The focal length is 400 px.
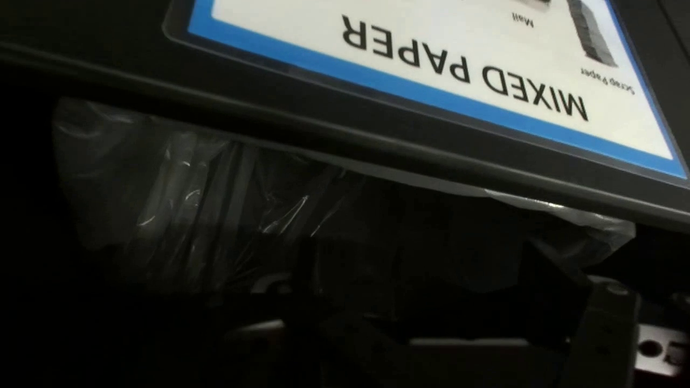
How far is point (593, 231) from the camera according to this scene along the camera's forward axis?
0.987 ft

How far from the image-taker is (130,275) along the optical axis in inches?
16.58

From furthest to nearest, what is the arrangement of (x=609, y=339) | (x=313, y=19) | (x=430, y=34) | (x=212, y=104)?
(x=430, y=34) > (x=313, y=19) > (x=212, y=104) > (x=609, y=339)

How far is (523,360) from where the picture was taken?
90 mm

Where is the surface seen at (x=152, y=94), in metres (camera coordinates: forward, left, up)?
(0.135, 0.066, 0.035)

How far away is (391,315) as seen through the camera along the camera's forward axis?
0.559 metres

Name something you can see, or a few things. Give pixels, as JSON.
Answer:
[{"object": "clear plastic liner", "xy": [177, 200]}]

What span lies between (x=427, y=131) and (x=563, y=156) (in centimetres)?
8.0

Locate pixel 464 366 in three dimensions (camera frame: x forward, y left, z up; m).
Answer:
(0.088, -0.026, -0.038)

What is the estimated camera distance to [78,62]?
12.6cm

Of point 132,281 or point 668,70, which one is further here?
point 132,281

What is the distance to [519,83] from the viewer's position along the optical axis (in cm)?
21.1

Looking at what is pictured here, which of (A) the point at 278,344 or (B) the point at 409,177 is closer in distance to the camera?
(A) the point at 278,344

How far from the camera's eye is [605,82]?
0.246 metres

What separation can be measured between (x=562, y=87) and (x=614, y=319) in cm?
17.0

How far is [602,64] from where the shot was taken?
25.6 centimetres

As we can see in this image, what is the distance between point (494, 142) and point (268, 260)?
396 mm

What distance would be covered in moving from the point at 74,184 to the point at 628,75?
35.5 centimetres
